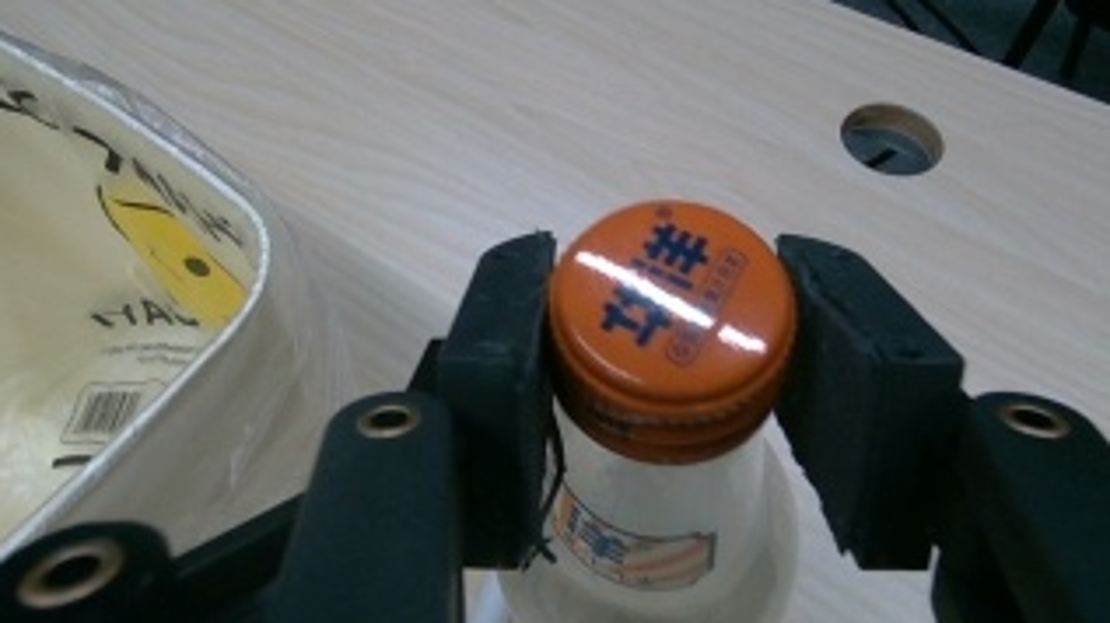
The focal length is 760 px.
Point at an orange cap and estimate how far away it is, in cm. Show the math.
Position in the image: (667, 292)
Endpoints: (672, 201), (672, 460)
Apparent size = 460 − 201 = 259 px
Physical size ≈ 3.1 cm
Depth = focal length × physical size / apparent size = 760 × 3.1 / 259 = 9.1 cm
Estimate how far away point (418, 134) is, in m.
0.384
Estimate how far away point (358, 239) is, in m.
0.346
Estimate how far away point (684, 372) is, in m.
0.078
